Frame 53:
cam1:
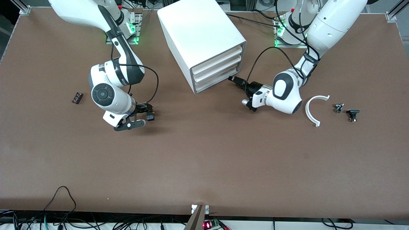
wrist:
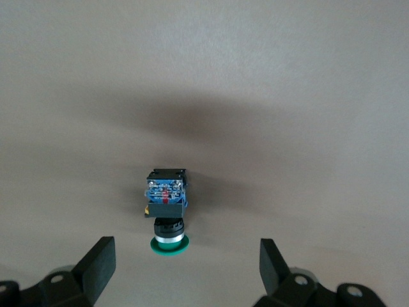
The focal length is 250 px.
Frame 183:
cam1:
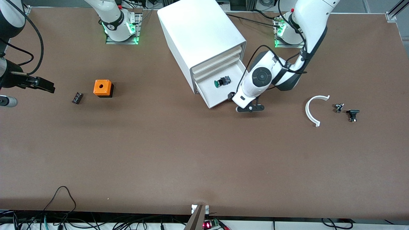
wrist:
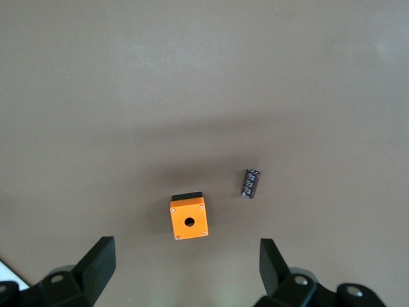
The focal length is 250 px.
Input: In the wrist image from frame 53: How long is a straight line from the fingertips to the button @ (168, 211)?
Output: 67 mm
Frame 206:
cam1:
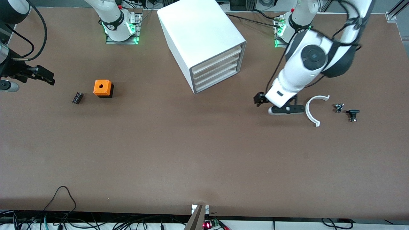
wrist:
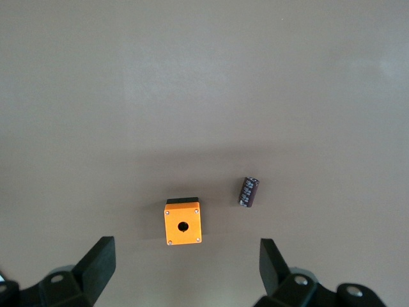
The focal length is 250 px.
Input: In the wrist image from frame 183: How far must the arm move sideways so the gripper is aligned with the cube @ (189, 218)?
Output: 22 mm left
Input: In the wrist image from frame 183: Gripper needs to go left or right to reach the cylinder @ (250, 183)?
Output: Right
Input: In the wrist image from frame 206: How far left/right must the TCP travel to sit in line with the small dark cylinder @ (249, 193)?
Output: 107 mm right
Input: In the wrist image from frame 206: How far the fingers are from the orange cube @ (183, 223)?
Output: 364 mm
